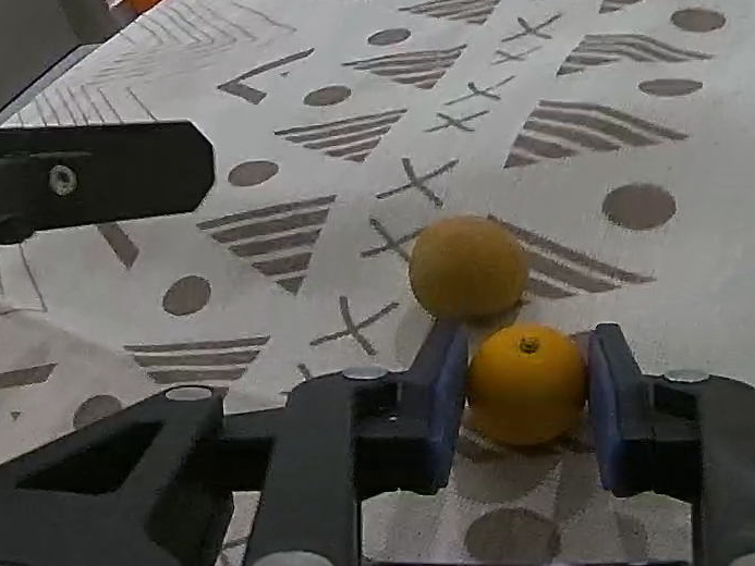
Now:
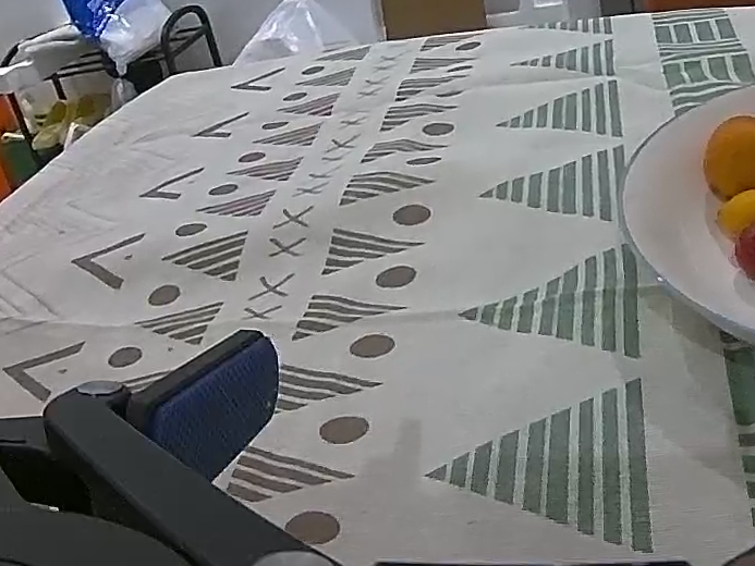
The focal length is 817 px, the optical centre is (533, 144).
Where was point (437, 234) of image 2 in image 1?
[685, 265]
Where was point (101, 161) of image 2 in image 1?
[195, 26]
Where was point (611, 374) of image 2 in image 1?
out of view
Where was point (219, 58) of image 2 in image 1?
out of view
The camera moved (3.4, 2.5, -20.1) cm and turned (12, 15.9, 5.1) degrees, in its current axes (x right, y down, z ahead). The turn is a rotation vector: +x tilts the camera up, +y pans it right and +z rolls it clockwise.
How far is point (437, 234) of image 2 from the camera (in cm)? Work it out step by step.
Match in image 1: (685, 265)
Lens distortion: small
Without the rotation = (685, 265) rotated by (-12, -15.9, -5.1) degrees = (476, 441)
Disparity in y = 441 − 234 = 207 px
Pixels from centre = 441 − 144 = 297 px
Depth = (focal length × move down − pixels from centre × move ahead) ÷ disparity = (817 × 2.5 − 297 × (-20.1)) ÷ 207 = (2042.5 − (-5969.7)) ÷ 207 = 8012.2 ÷ 207 = 38.7 cm
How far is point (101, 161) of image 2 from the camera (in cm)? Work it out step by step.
Match in image 1: (195, 26)
Lens distortion: too large to triangulate
Depth ≈ 54.1 cm
